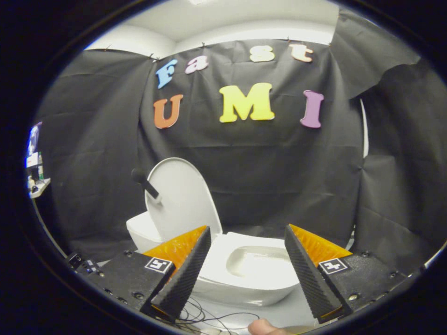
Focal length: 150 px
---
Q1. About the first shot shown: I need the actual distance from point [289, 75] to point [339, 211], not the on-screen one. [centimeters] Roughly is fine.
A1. 128 centimeters

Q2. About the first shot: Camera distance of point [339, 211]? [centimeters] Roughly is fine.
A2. 82 centimeters

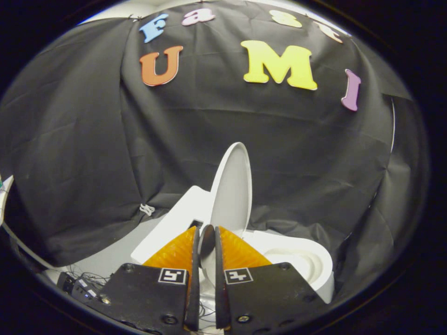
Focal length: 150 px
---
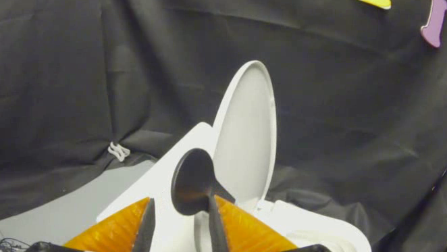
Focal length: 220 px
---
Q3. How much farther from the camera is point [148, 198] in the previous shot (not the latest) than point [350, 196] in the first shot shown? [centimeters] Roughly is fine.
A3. 46 centimeters

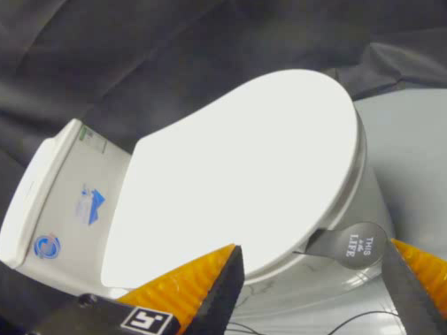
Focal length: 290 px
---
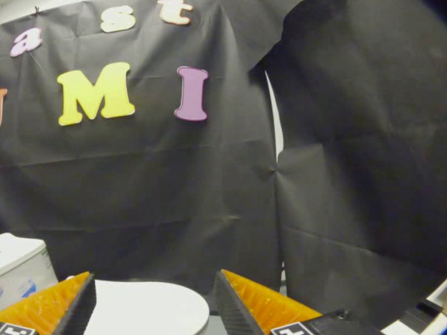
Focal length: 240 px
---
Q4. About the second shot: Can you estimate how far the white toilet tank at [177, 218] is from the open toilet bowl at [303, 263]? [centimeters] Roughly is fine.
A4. 55 centimeters

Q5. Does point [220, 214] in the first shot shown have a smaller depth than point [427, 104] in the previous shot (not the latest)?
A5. no

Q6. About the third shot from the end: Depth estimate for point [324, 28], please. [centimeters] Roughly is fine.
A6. 70 centimeters

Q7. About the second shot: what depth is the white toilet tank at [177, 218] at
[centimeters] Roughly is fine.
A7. 38 centimeters

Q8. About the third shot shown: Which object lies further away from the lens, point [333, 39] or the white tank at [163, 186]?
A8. point [333, 39]

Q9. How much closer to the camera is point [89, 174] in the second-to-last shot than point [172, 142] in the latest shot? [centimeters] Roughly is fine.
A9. 57 centimeters

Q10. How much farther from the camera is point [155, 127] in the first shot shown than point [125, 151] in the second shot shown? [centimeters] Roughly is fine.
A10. 38 centimeters

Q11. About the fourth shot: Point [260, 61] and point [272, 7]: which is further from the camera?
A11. point [260, 61]

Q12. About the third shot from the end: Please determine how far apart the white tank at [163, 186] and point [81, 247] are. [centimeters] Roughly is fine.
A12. 28 centimeters

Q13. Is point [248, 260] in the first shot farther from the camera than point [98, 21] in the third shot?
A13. no

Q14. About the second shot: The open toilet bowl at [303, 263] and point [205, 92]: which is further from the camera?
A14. point [205, 92]

